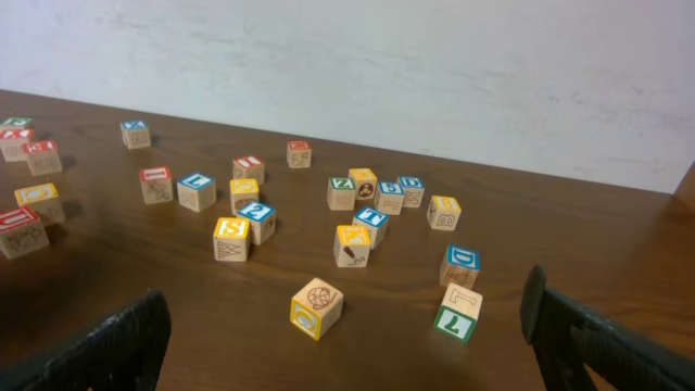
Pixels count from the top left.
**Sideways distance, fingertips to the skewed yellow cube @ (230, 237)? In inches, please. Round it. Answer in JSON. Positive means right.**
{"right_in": -4}

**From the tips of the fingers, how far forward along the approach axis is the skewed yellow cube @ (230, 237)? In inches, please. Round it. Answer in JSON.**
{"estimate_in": 8}

